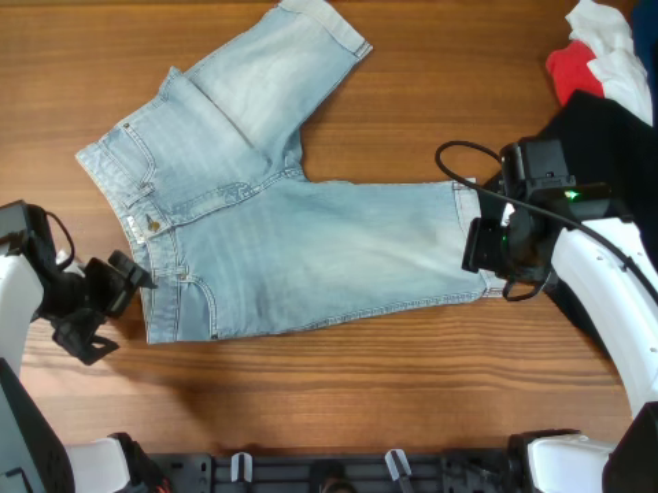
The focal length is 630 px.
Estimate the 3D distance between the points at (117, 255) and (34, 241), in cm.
18.4
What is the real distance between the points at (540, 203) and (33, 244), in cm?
49.6
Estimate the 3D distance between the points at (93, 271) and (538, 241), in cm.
52.3
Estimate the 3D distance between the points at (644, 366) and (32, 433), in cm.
43.9
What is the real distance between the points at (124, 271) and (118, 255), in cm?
3.0
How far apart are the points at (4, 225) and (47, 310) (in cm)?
10.5
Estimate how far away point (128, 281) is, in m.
0.786
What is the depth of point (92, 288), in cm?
75.2
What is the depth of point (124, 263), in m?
0.795
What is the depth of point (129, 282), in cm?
78.5
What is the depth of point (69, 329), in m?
0.777
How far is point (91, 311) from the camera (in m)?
0.746
